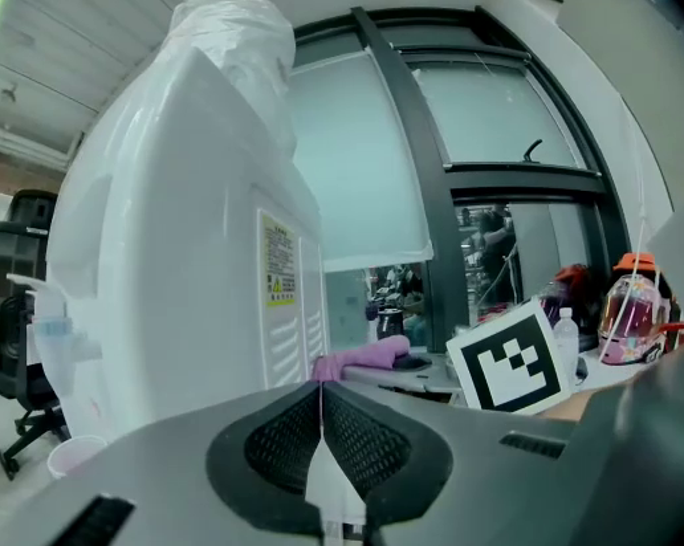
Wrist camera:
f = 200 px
How far off is the point at 320,403 from whoever took this picture, in cm? Just the number.
9.6
Give me the range from the camera to the point at 176,271. [cm] Just the number.
6.4
Which one is deeper in the image, the point at 251,379 or the point at 192,379?
point at 251,379
Do you think the point at 403,301 or the point at 229,345 is closer to the camera?
point at 229,345
what depth is the point at 245,330 at
[cm] Just the number.
10.4
